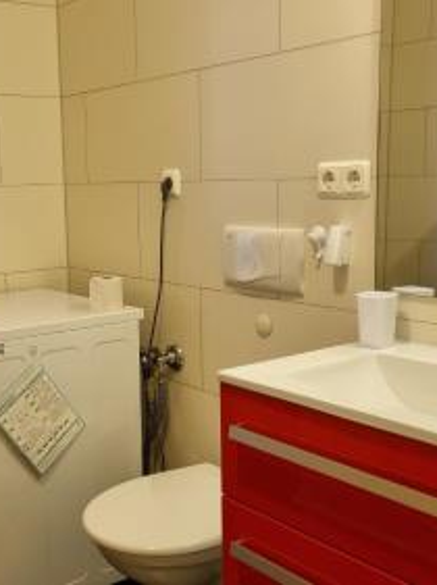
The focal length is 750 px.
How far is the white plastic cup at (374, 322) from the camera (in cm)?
162.0
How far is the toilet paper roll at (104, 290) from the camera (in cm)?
227.5
